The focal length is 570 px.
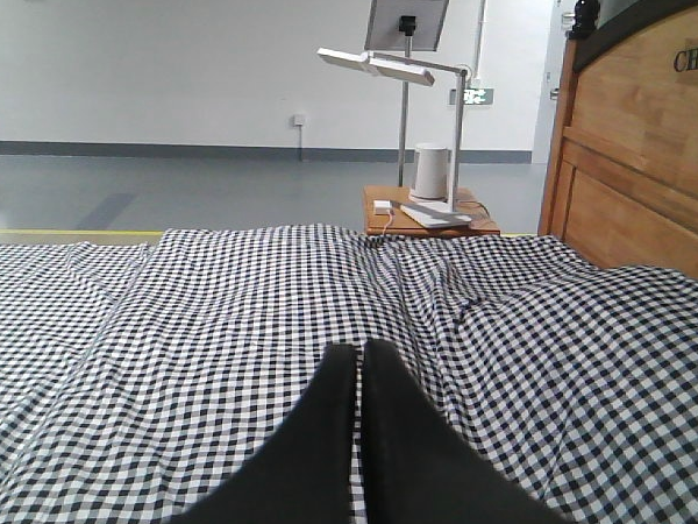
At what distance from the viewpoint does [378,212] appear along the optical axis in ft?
5.92

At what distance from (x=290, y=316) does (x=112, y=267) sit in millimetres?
602

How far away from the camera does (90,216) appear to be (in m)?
3.34

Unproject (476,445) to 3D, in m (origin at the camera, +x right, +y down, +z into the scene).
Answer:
(0.169, 0.242, 0.770)

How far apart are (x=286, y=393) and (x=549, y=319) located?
408mm

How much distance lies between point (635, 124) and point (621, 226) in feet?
0.70

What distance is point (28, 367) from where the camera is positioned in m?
0.98

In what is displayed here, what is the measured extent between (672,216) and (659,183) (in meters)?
0.07

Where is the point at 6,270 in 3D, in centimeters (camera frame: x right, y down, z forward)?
(-78.4, 1.9, 134.2)

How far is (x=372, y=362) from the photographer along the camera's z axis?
10.9 cm

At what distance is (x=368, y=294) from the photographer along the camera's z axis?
1.08 m

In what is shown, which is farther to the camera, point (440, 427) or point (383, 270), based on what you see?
point (383, 270)

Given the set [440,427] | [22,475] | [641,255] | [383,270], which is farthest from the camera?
[383,270]

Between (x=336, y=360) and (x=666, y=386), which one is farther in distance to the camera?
(x=666, y=386)

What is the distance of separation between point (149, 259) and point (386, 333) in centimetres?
62.6

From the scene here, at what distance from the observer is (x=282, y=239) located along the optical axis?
1.33m

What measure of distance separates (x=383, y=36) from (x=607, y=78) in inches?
53.22

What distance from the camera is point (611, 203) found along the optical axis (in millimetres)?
1223

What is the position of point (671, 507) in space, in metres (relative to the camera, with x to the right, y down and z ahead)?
(0.319, 0.242, 0.576)

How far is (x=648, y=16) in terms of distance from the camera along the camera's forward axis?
1.02 meters

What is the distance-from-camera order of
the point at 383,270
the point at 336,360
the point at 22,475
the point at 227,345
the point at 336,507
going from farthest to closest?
the point at 383,270 → the point at 227,345 → the point at 22,475 → the point at 336,360 → the point at 336,507

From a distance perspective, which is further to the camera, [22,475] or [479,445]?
[479,445]

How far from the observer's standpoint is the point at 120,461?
26.16 inches
